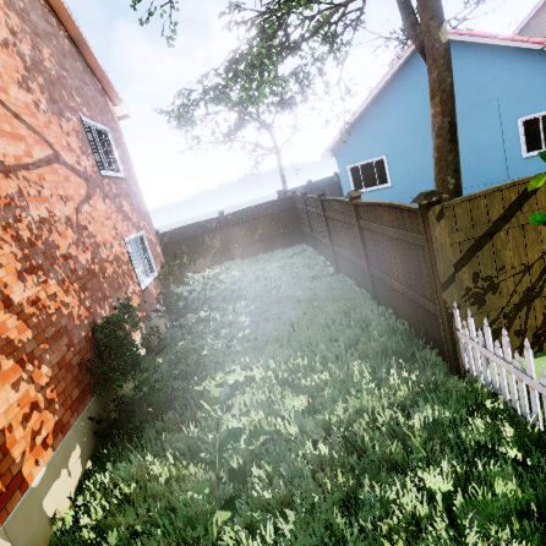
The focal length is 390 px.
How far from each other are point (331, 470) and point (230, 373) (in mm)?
3448

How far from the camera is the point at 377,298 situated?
342 inches

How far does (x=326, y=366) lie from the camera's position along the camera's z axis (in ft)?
21.2

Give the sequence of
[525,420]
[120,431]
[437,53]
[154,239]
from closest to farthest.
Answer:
[525,420] → [120,431] → [437,53] → [154,239]

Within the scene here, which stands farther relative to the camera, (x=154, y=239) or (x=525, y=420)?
(x=154, y=239)

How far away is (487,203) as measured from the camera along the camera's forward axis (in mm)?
5184

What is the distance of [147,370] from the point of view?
644cm

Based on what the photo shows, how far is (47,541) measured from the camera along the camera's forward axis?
4189 mm

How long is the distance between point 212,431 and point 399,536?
114 inches

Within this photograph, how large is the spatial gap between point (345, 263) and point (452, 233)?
224 inches

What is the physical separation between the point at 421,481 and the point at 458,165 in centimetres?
671

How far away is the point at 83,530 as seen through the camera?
4120mm

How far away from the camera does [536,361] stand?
5496 mm

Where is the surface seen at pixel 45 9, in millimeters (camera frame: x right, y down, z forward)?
(-5178, -5996, 8529)

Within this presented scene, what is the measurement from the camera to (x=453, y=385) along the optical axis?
515 cm

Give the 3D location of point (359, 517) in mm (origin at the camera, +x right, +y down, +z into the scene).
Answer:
(776, 2239, 3661)

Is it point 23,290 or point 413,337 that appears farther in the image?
point 413,337

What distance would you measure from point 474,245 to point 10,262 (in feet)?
19.8

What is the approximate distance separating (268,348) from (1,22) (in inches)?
291

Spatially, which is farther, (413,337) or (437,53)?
(437,53)

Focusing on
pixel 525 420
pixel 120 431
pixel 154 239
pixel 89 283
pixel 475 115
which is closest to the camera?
pixel 525 420

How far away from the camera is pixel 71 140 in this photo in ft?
26.1

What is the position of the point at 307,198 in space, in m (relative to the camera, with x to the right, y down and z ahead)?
(1.19, -2.64, 14.10)
